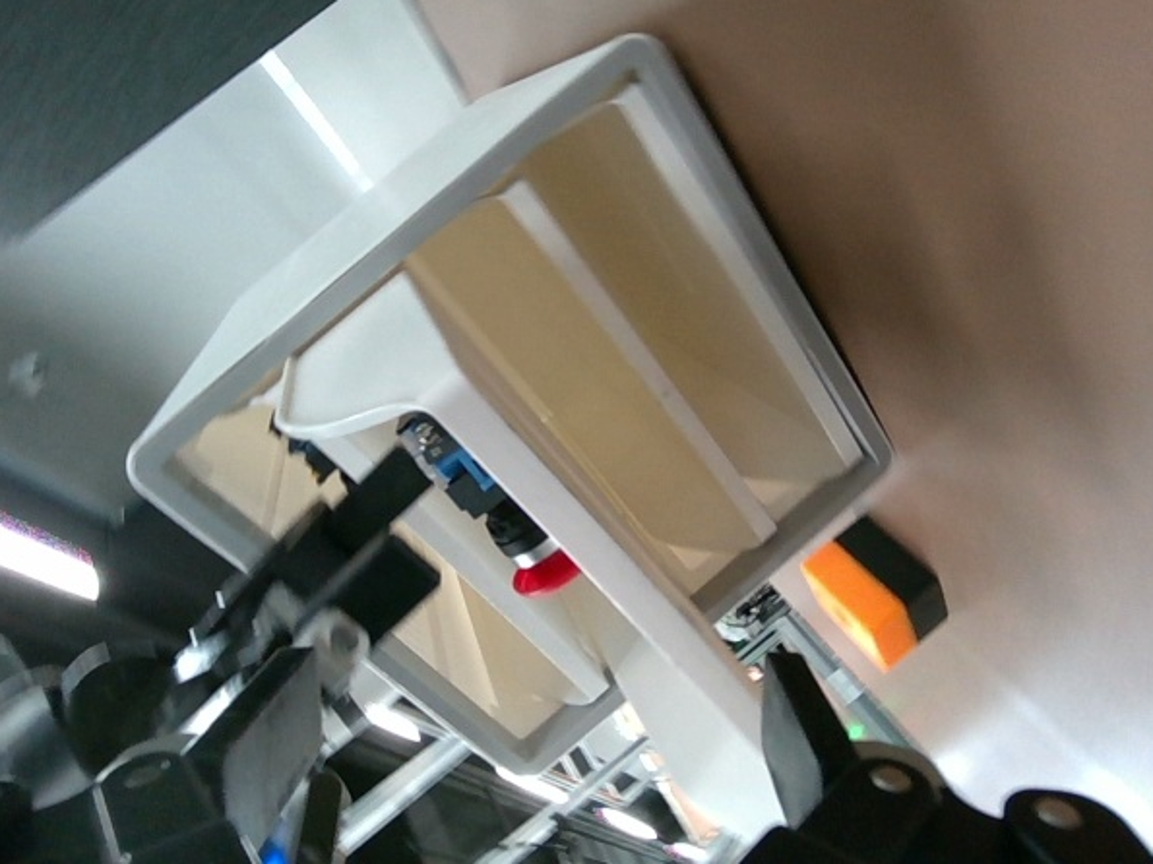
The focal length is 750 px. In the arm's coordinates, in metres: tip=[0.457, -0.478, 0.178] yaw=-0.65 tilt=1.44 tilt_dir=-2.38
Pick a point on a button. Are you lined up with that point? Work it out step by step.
Button: at (543, 568)
Where the gripper would land if lowered vertically: (1145, 173)
Offset right in the picture ≈ -0.016 m
Offset up in the picture ≈ -0.116 m
Picture right, in the arm's axes = (cos(yaw), sin(yaw)) = (cos(-0.65), sin(-0.65)) = (0.796, -0.605)
Picture up, in the arm's axes = (-sin(yaw), cos(yaw)) = (0.605, 0.796)
Move = offset right × picture right + offset up × picture up = -0.016 × (0.796, -0.605) + (-0.116) × (0.605, 0.796) = (-0.083, -0.083) m
New position = tip + move = (0.457, -0.478) + (-0.083, -0.083) = (0.374, -0.561) m
Distance to move = √((-0.083)² + (-0.083)²) = 0.117 m
Lined up (within 0.02 m)? 0.117 ≥ 0.02, so no
